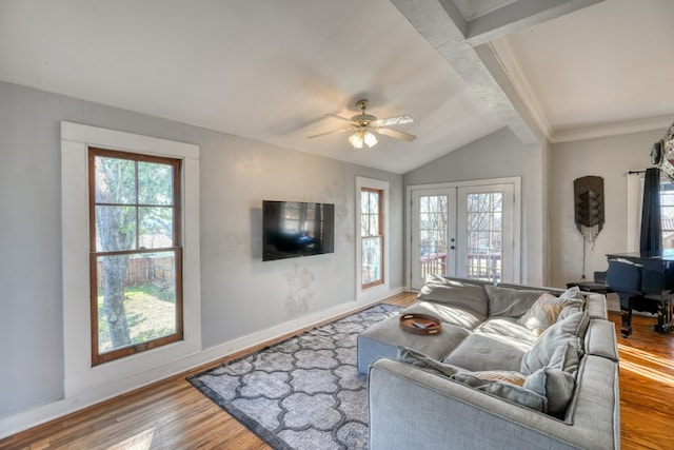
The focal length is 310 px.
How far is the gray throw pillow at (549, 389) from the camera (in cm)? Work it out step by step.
Edges: (525, 380), (572, 398)
True size: about 19.5 cm
Apparent size = sqrt((572 - 525)^2 + (398 - 380)^2) = 50 px
Distance = focal length * true size / apparent size = 310 * 19.5 / 50 = 120.9 cm
